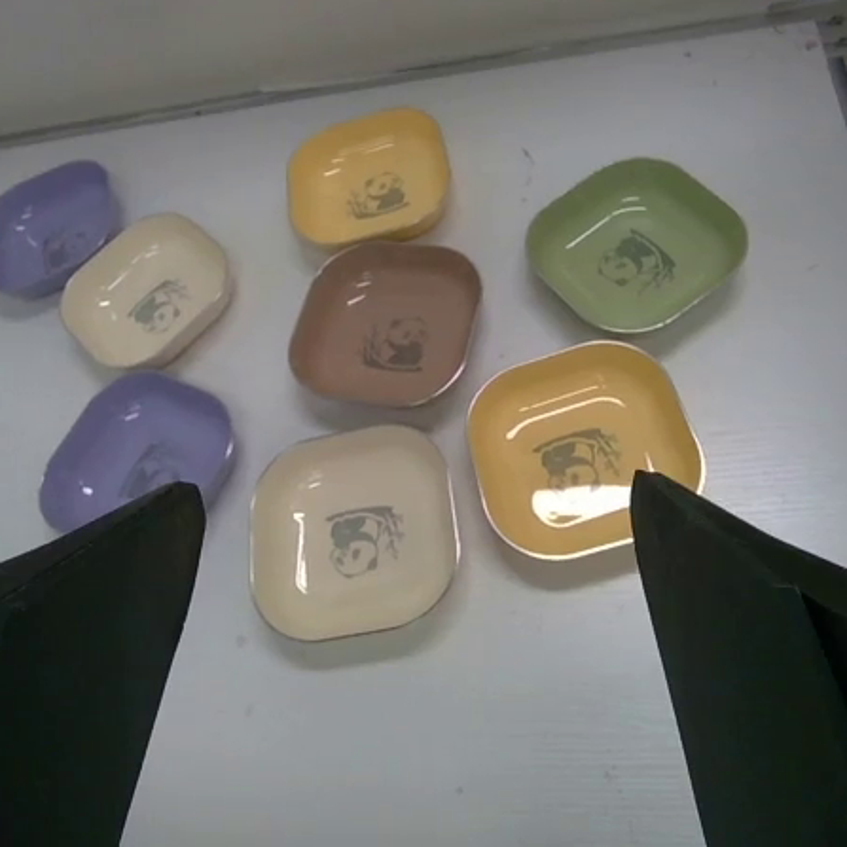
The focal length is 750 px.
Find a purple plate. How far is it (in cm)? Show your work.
Location: (148, 431)
Edge pixels: (48, 463), (230, 426)
Size in the image = sqrt((230 - 48)^2 + (463 - 426)^2) = 186 px
True size: about 14.5 cm
Depth = focal length * true size / size in the image = 750 * 14.5 / 186 = 58.5 cm
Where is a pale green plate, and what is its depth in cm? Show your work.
Location: (637, 241)
Edge pixels: (561, 298), (710, 190)
Size in the image = sqrt((710 - 561)^2 + (298 - 190)^2) = 184 px
True size: about 13.9 cm
Depth = focal length * true size / size in the image = 750 * 13.9 / 184 = 56.7 cm
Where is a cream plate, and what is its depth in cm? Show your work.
Location: (355, 539)
Edge pixels: (251, 547), (454, 518)
Size in the image = sqrt((454 - 251)^2 + (547 - 518)^2) = 205 px
True size: about 14.2 cm
Depth = focal length * true size / size in the image = 750 * 14.2 / 205 = 52.0 cm
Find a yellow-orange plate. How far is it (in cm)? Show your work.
Location: (586, 415)
Edge pixels: (479, 486), (685, 415)
Size in the image = sqrt((685 - 479)^2 + (486 - 415)^2) = 218 px
True size: about 14.5 cm
Depth = focal length * true size / size in the image = 750 * 14.5 / 218 = 49.9 cm
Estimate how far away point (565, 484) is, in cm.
51.3
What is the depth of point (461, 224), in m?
0.640
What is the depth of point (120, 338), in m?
0.666
